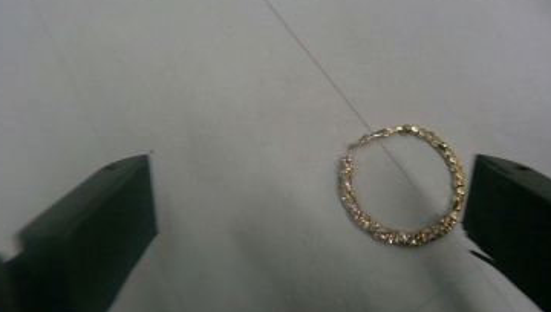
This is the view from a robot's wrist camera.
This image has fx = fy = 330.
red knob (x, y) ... Not found.
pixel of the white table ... (x=184, y=57)
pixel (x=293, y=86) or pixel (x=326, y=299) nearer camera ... Pixel (x=326, y=299).
